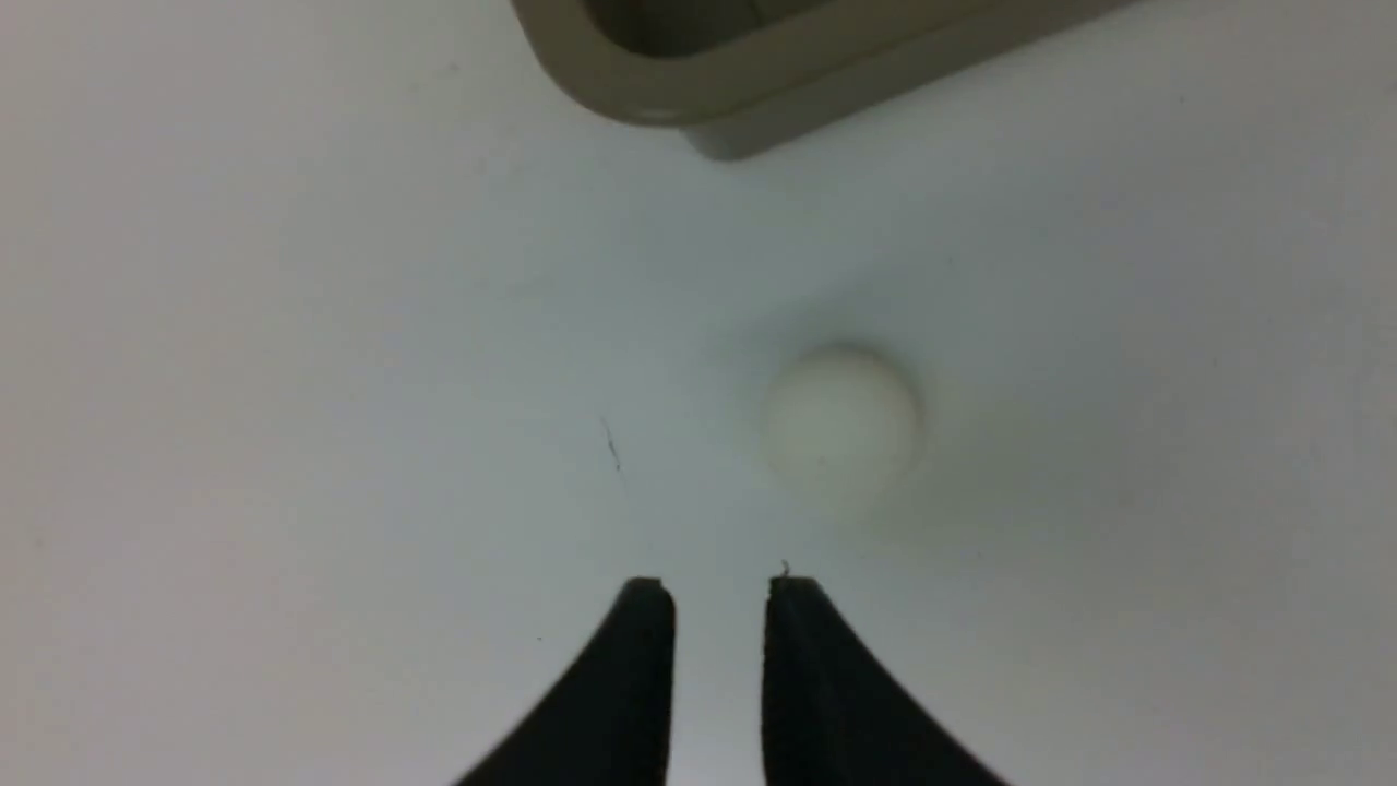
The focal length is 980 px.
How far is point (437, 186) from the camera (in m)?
0.305
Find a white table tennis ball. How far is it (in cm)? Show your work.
Position in the image: (842, 418)
Edges: (787, 370), (895, 484)
Apparent span = sqrt((895 - 787)^2 + (484 - 370)^2) = 157 px
Physical span: about 4.4 cm
Distance from the camera = focal length * physical span / apparent span = 980 * 4.4 / 157 = 27.5 cm
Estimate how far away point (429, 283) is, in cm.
29.7
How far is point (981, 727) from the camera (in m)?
0.253
